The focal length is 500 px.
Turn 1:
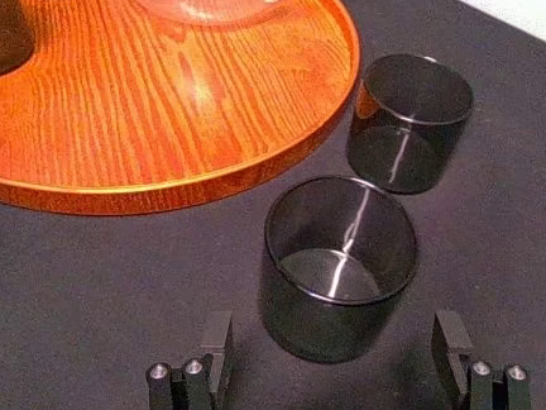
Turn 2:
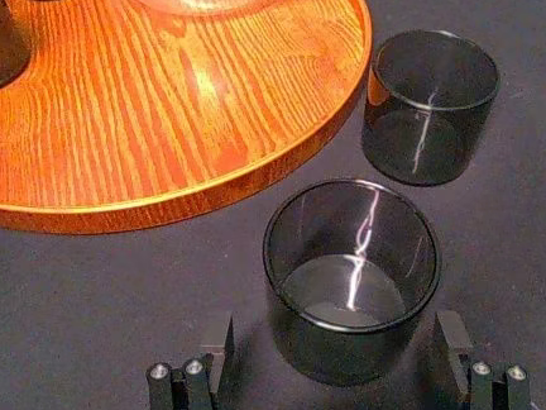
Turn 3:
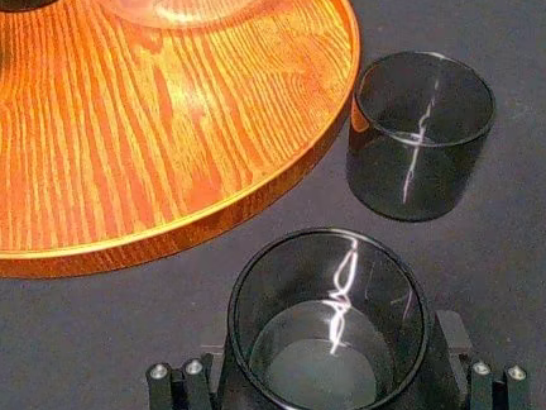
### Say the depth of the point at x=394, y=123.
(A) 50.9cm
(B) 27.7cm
B

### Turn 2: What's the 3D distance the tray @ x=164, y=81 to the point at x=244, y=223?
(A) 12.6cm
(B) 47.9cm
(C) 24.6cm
A

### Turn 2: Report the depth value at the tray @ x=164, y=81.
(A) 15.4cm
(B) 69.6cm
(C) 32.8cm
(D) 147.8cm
C

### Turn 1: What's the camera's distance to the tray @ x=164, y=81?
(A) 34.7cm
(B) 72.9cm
A

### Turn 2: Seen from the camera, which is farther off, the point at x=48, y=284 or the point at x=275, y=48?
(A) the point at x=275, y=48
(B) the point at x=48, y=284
A

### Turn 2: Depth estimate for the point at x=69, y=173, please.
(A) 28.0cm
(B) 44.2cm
A

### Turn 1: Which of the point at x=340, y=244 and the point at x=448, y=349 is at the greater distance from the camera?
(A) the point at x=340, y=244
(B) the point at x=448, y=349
A

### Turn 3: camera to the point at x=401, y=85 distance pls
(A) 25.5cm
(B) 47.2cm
A

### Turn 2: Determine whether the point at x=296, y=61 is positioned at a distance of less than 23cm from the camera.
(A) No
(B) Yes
A

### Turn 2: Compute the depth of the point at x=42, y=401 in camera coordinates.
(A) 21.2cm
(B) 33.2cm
A

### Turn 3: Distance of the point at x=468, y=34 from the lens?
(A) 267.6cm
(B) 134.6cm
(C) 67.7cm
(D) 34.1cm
D

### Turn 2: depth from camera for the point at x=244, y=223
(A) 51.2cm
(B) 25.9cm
B

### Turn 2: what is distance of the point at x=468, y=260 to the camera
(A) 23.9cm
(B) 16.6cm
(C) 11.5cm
A

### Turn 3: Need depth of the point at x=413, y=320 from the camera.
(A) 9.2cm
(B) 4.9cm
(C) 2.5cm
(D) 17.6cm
D

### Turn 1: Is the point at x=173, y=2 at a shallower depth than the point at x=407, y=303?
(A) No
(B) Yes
A

